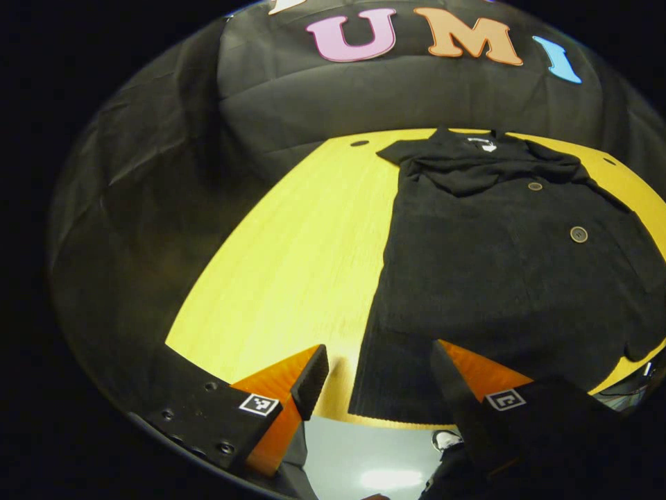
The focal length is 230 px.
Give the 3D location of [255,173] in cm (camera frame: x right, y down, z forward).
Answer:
(-34.0, -35.8, 84.1)

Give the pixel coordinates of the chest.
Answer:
(479, 174)

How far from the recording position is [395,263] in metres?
0.18

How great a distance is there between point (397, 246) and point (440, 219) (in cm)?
6.5

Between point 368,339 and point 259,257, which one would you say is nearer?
point 368,339

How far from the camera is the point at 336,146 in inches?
21.71

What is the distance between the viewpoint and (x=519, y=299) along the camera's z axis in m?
0.12

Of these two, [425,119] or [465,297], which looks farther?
[425,119]

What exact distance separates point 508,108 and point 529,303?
727 mm

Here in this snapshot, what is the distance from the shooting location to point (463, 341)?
0.383 feet

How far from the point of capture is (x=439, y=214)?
0.711 ft

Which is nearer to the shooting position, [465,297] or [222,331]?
[465,297]

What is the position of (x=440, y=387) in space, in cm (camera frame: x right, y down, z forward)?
(5.8, 9.3, 9.3)

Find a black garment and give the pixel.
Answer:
(487,278)

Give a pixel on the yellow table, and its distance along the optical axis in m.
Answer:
[292,264], 0.235 m

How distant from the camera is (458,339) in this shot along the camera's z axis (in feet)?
0.39

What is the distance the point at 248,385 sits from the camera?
8.6 centimetres

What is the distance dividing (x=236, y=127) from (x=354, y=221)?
77.9cm

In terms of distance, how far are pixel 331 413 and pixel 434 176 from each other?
32.5 centimetres

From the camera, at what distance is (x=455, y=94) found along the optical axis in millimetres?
422
